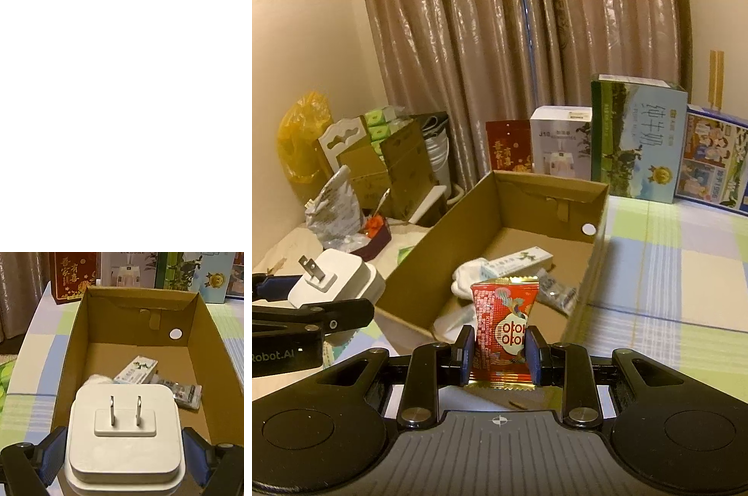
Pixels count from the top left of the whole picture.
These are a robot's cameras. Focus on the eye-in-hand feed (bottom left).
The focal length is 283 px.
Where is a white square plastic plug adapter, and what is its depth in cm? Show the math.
Position in the image: (124, 443)
Endpoints: (67, 437), (181, 437)
Span in the image = 181 - 67 = 114 px
Actual span ≈ 5.2 cm
Distance from the camera = focal length × actual span / span in the image = 283 × 5.2 / 114 = 12.9 cm
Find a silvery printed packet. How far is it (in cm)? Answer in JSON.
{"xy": [185, 391], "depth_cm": 44.9}
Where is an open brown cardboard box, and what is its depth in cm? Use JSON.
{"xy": [223, 366], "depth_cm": 37.1}
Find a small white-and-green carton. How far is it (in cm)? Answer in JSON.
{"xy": [135, 370], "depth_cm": 44.4}
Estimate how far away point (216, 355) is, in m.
0.399
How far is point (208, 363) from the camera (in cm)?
43.8
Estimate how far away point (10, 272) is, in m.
1.508
